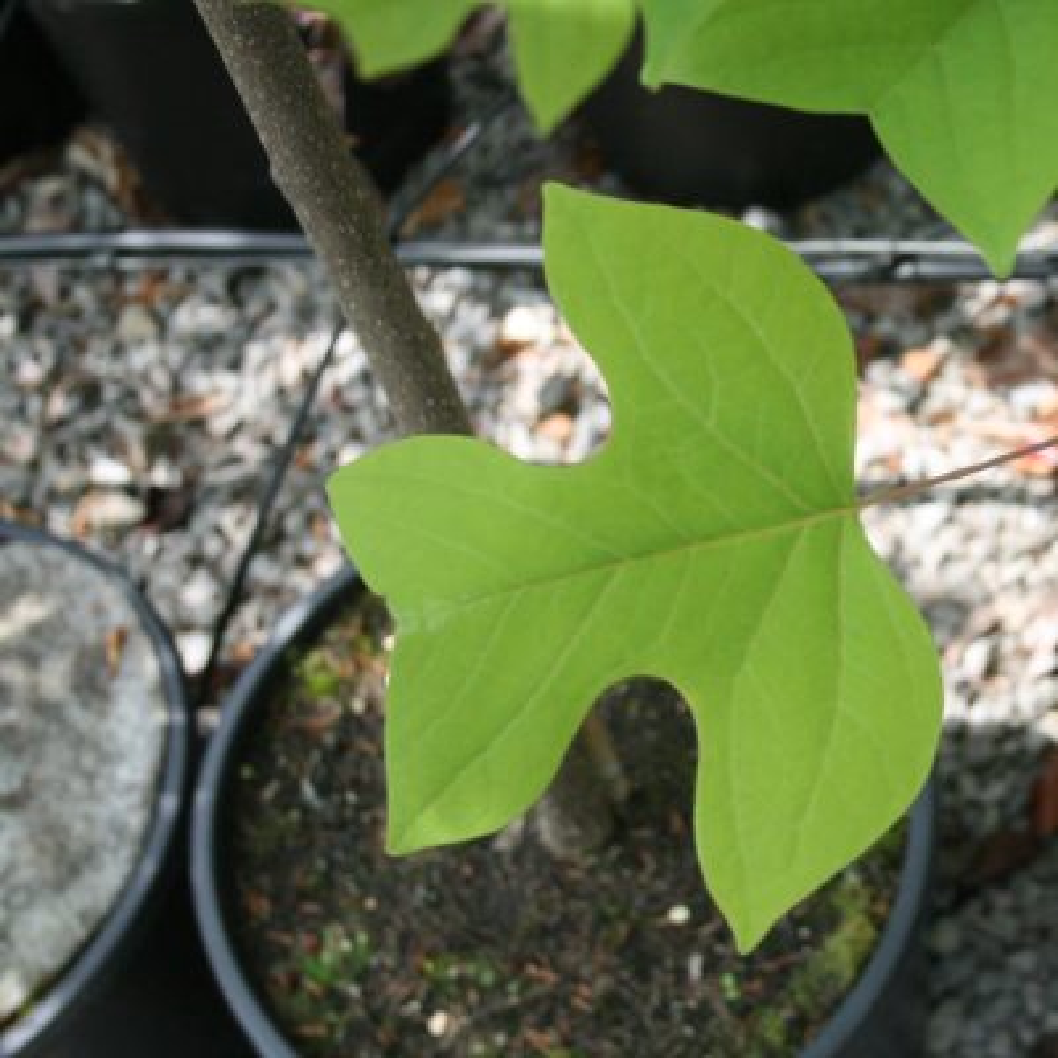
Prompt: How much length does the large green leaf at <659, 569> have?
Response: 5.8 inches

Prompt: The midrib of leaf at <651, 556> — how long is it?
Response: 3.4 inches

Prompt: depth of the midrib of leaf at <651, 556>
Response: 22.2 inches

Prompt: Judging from the image, how far is the thin twig at <1032, 448> from the midrib of leaf at <651, 556>?
Response: 3.1 inches

Prompt: distance from camera to the large green leaf at <659, 569>?
Response: 22.2 inches

